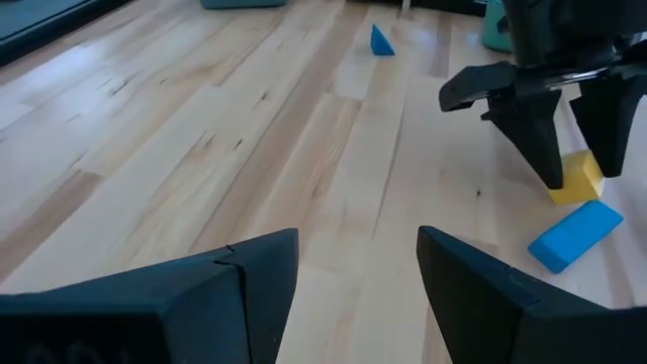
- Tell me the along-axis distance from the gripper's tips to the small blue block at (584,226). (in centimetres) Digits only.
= 11.7
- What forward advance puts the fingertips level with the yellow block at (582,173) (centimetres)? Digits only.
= 13.9
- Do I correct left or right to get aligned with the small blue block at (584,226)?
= right
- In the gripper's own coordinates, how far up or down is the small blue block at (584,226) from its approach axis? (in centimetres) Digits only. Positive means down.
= +5.4
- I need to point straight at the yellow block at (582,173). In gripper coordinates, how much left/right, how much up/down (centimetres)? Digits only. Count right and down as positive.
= (+18.4, +2.0)
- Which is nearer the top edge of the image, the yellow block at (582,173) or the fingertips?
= the yellow block at (582,173)
